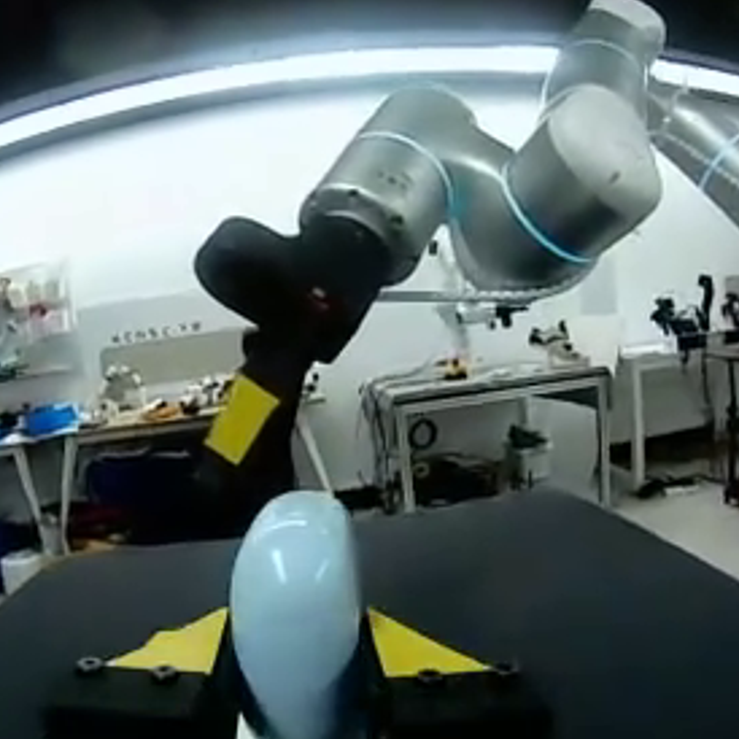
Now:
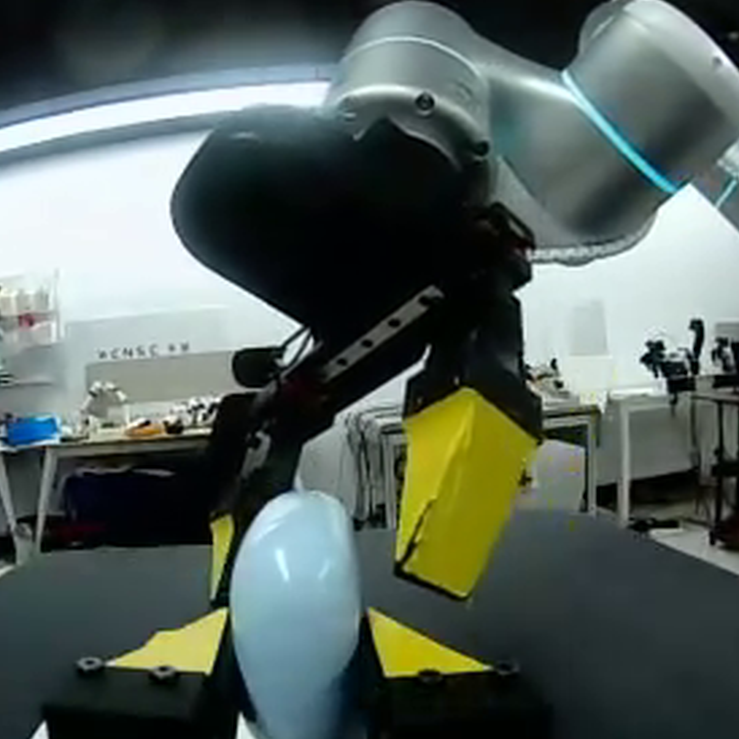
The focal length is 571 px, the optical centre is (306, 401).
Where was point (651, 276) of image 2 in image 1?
[658, 232]
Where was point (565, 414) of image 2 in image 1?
[575, 376]
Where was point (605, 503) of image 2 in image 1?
[620, 461]
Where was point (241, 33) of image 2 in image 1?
[232, 12]
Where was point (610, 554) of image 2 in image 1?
[604, 547]
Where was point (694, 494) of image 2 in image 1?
[709, 450]
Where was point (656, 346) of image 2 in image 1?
[666, 303]
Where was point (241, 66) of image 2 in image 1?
[234, 44]
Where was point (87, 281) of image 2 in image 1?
[98, 266]
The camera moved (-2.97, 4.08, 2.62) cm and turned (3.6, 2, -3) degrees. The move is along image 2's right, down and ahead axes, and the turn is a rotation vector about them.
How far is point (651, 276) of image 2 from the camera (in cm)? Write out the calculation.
Same point in image 1: (658, 232)
Lens distortion: too large to triangulate
Estimated depth ~ 309.1 cm
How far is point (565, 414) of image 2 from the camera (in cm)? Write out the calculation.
Same point in image 1: (575, 376)
Lens distortion: too large to triangulate
Estimated depth ~ 222.6 cm
